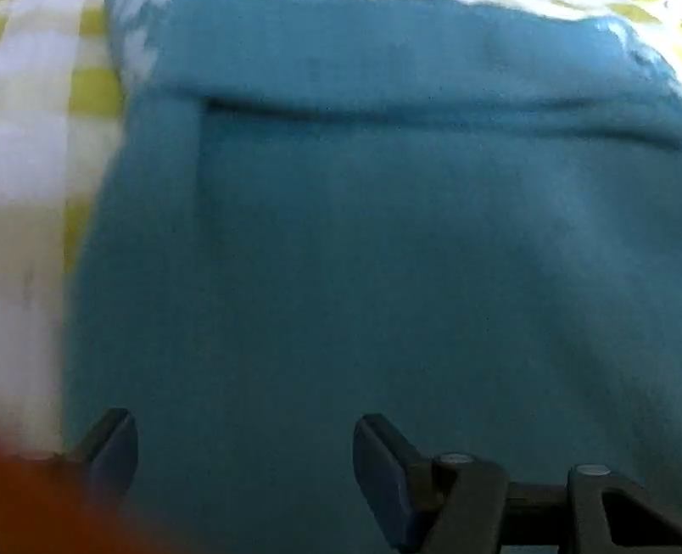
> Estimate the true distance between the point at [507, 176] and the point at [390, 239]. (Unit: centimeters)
approx. 9.1 cm
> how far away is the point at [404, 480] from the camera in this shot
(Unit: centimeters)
approx. 10.4 cm
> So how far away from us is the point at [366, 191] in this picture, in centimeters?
approx. 27.5 cm
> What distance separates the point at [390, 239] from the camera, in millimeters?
approx. 253 mm
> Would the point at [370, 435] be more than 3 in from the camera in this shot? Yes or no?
yes
